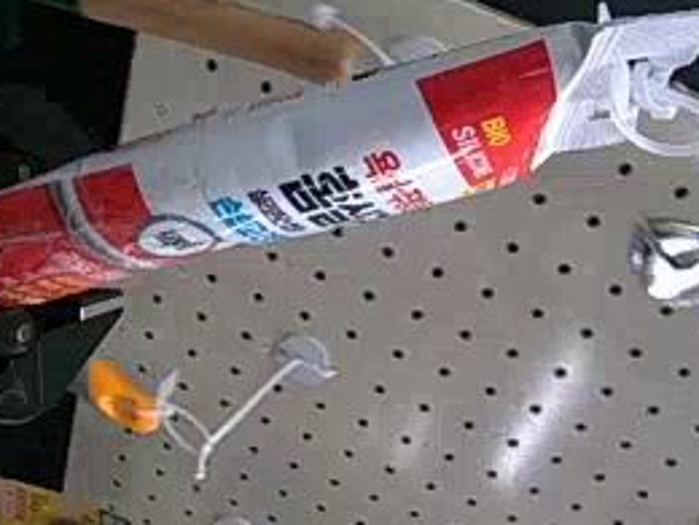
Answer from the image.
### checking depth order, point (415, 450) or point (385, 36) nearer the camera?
Point (385, 36)

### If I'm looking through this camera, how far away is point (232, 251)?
Approx. 34 centimeters

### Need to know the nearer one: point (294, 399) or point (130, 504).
Point (294, 399)

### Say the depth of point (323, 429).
Approx. 38 centimeters

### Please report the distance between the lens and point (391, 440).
Approx. 38 centimeters

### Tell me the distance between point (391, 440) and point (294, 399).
Approx. 7 centimeters

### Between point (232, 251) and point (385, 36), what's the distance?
Approx. 14 centimeters

